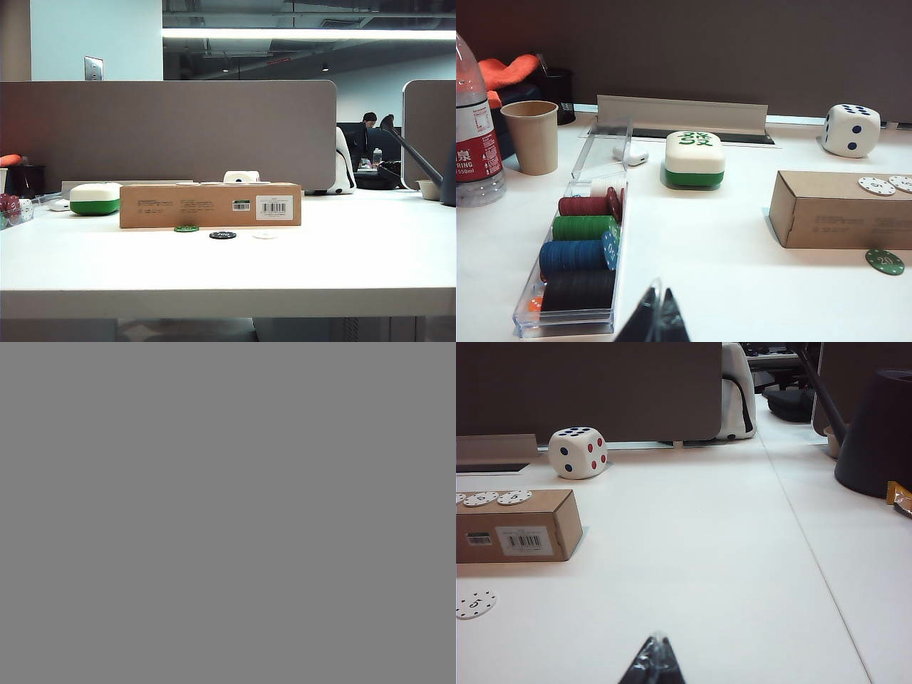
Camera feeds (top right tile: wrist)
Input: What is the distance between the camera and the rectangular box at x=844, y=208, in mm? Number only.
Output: 347
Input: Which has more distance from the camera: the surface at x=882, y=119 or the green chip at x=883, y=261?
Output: surface at x=882, y=119
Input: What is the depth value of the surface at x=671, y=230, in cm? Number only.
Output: 38.1
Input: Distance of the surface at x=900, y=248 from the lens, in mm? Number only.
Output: 375
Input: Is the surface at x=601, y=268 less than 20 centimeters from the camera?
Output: No.
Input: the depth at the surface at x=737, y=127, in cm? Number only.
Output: 71.4
